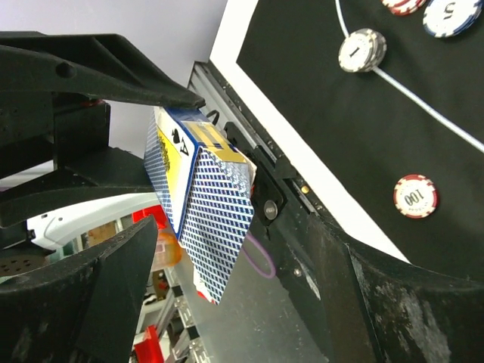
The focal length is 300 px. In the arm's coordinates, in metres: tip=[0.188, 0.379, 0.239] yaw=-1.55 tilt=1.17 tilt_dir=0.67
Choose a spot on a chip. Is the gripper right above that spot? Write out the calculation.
Chip: at (416, 198)
Spot straight below the gripper: (231, 222)
Error right in the image ≈ -0.011 m, after correcting for the viewing angle (in raw pixels, the point is right of the landing spot)
Error up in the image ≈ -0.003 m
Image right, in the arm's axes = (cos(yaw), sin(yaw)) = (cos(-1.55), sin(-1.55)) = (0.021, -1.000)
Image up, in the arm's axes = (-sin(yaw), cos(yaw)) = (1.000, 0.021)
Move = error right × image right + error up × image up = -0.011 × (0.021, -1.000) + (-0.003) × (1.000, 0.021) = (-0.003, 0.011) m
Target = tip + move = (0.188, 0.379) + (-0.003, 0.011) = (0.185, 0.390) m
Length of the move = √((-0.003)² + 0.011²) = 0.011 m
Lined up (within 0.02 m)? 0.011 < 0.02, so yes
